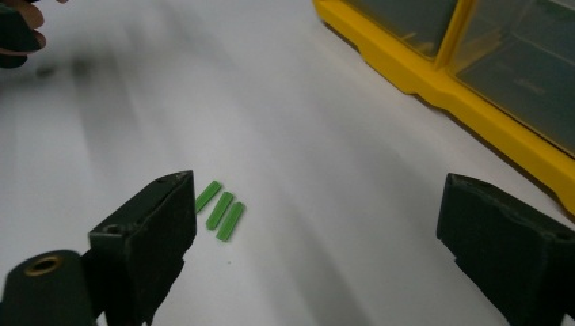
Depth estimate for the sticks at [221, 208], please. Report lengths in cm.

18.8 cm

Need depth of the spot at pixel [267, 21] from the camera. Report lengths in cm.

29.6 cm

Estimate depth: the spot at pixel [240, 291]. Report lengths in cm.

16.3 cm

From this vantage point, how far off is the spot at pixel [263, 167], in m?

0.204 m

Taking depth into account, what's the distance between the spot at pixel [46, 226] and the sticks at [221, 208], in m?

0.126 m

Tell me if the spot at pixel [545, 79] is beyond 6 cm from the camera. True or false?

True

